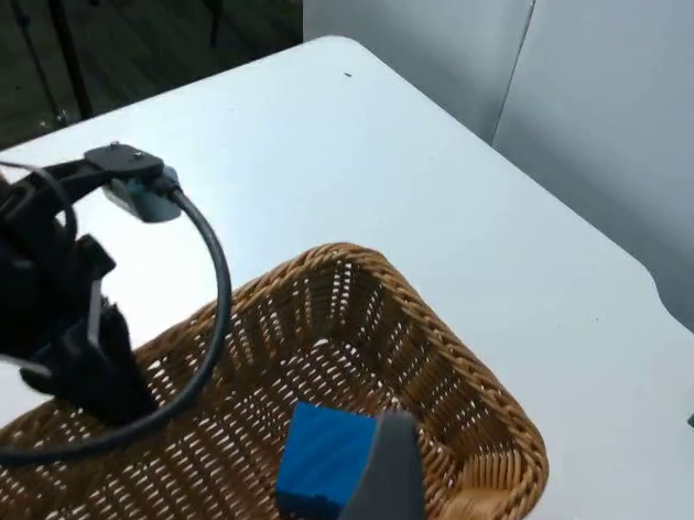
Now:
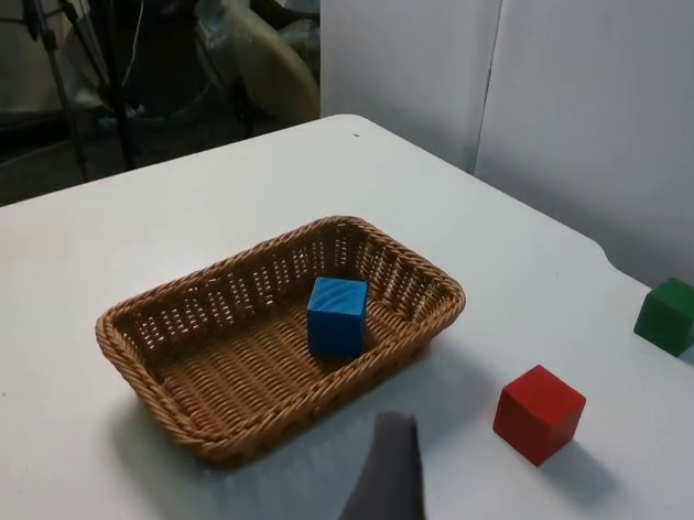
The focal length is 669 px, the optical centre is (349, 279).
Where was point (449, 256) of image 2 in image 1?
[464, 290]
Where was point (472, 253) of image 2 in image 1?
[492, 286]
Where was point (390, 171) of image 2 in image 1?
[392, 139]
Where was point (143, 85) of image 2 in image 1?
out of view
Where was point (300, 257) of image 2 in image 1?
[271, 317]
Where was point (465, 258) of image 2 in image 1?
[483, 294]
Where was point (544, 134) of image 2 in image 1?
[598, 111]
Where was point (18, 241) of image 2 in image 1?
out of view
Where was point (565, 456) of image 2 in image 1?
out of view
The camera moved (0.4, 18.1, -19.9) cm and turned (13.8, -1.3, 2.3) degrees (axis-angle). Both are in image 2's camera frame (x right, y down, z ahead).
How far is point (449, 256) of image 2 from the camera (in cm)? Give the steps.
In image 1: (464, 290)
Lens distortion: small
Corrected for the turn = (464, 290) rotated by (-13.8, 1.3, -2.3) degrees = (488, 450)
Disparity in y = 450 − 256 = 194 px
Pixels from centre = 450 − 279 = 171 px
Depth = (focal length × move down − pixels from centre × move ahead) / disparity = (669 × 18.1 − 171 × (-19.9)) / 194 = (12108.9 − (-3402.9)) / 194 = 15511.8 / 194 = 80.0 cm
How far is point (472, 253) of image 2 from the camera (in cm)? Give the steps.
In image 1: (492, 286)
Lens distortion: small
Corrected for the turn = (492, 286) rotated by (-13.8, 1.3, -2.3) degrees = (516, 445)
Disparity in y = 445 − 253 = 192 px
Pixels from centre = 445 − 279 = 166 px
Depth = (focal length × move down − pixels from centre × move ahead) / disparity = (669 × 18.1 − 166 × (-19.9)) / 192 = (12108.9 − (-3303.4)) / 192 = 15412.3 / 192 = 80.3 cm
